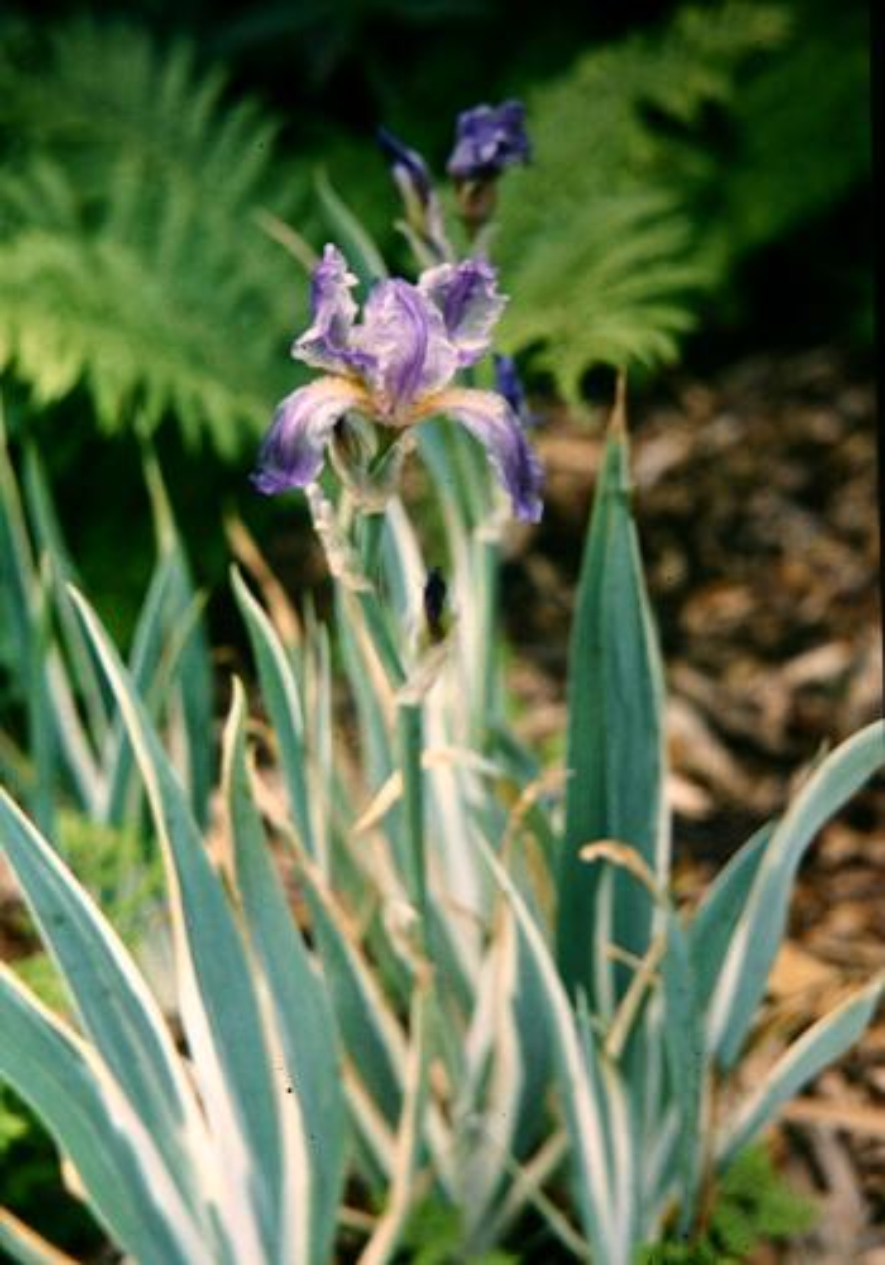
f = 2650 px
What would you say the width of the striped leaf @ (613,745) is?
roughly 36 millimeters
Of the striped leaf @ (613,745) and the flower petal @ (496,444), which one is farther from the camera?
The striped leaf is further away.
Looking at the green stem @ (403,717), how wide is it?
8 millimeters, roughly.
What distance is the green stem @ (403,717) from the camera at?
Roughly 1015 millimeters.
